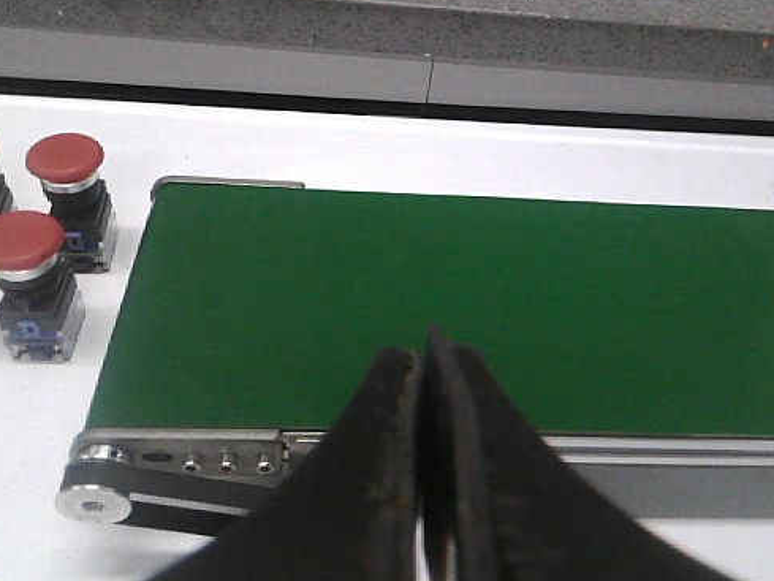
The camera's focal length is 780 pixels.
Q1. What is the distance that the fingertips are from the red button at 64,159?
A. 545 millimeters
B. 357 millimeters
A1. B

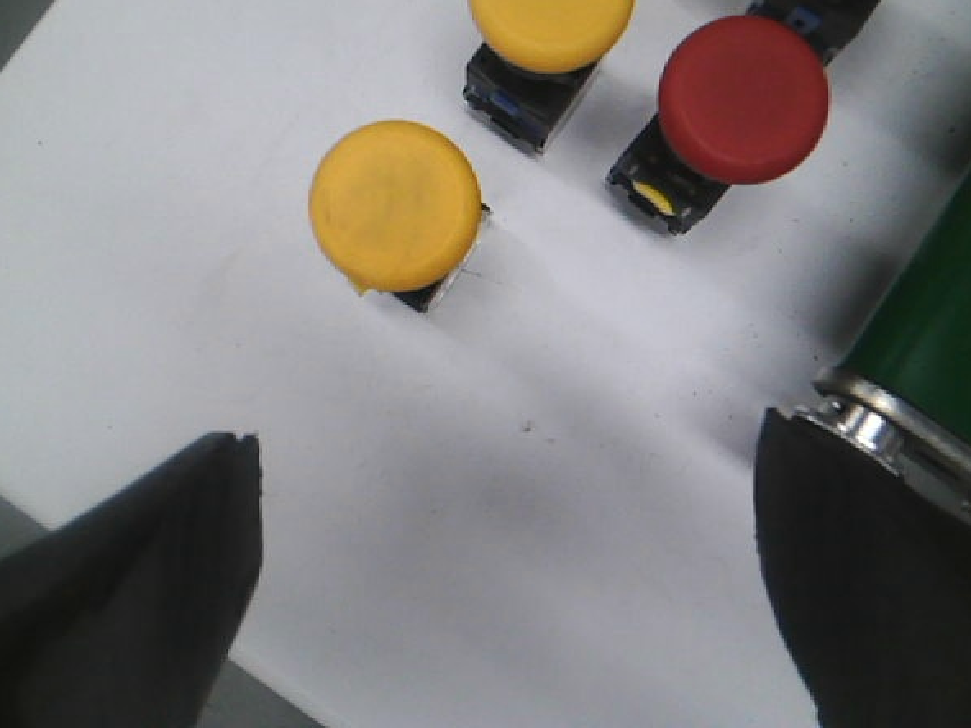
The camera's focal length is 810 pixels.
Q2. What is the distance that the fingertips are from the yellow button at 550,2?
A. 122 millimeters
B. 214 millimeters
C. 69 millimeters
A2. A

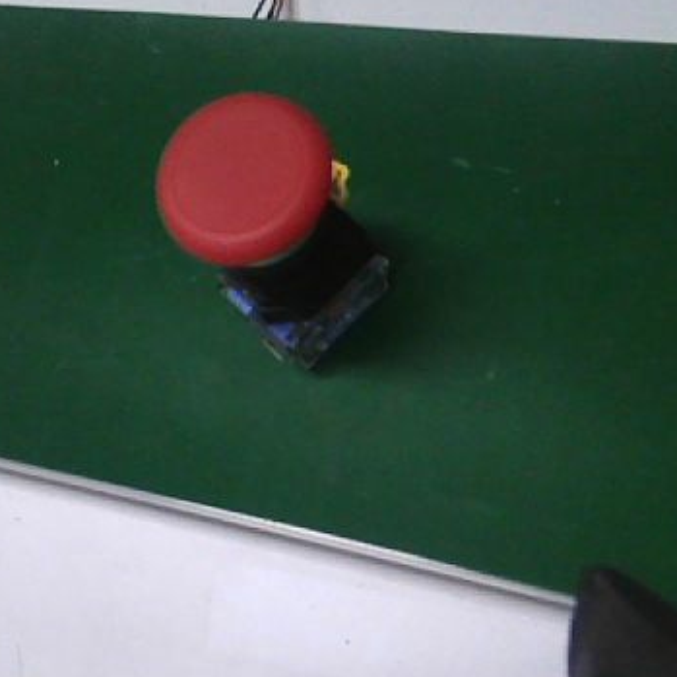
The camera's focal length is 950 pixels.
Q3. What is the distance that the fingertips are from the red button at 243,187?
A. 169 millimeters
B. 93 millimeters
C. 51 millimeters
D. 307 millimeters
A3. B

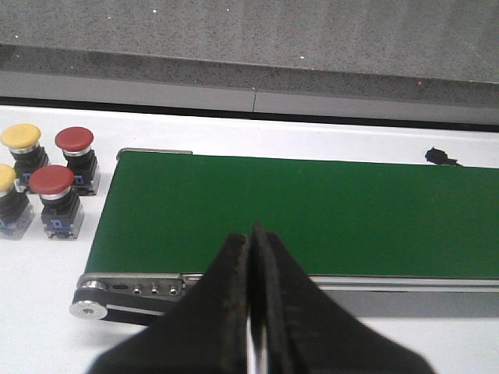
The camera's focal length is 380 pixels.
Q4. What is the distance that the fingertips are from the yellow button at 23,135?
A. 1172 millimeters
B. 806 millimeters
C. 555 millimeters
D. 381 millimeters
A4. D

